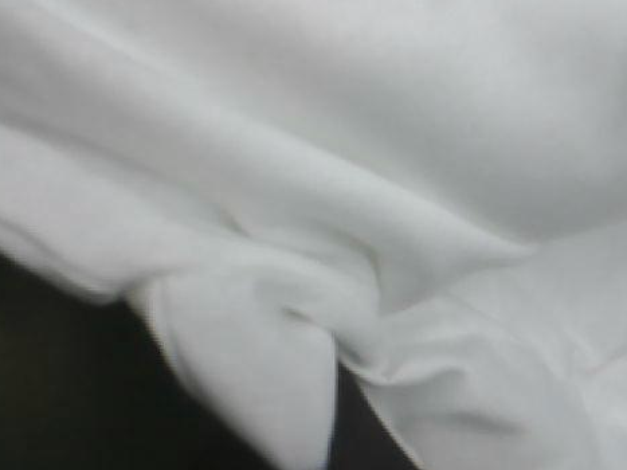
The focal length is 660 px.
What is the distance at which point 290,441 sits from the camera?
0.303ft

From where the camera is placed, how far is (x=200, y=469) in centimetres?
8.1

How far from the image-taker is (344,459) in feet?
0.275

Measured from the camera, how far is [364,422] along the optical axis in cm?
9.3
